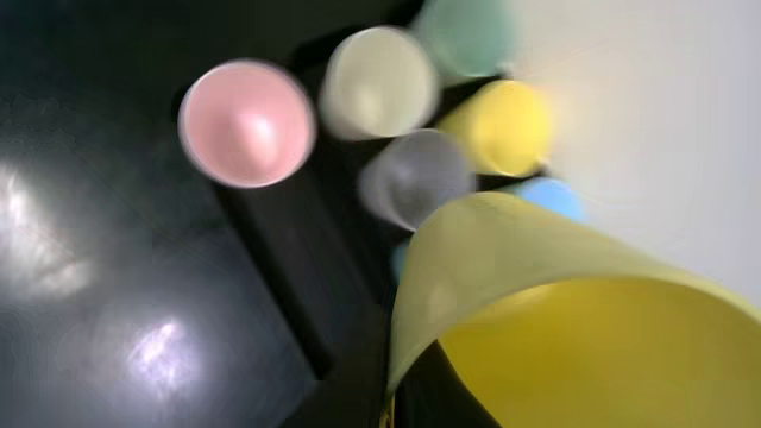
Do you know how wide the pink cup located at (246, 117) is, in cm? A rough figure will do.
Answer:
8 centimeters
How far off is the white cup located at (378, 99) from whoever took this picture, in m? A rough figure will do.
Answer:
0.28 meters
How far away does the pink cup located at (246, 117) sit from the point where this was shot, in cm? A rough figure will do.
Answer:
26 centimeters
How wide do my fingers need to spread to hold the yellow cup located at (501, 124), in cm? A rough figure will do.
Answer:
8 centimeters
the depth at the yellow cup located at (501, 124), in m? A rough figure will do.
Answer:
0.33 meters
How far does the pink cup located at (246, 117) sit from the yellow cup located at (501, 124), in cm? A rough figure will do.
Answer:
21 centimeters
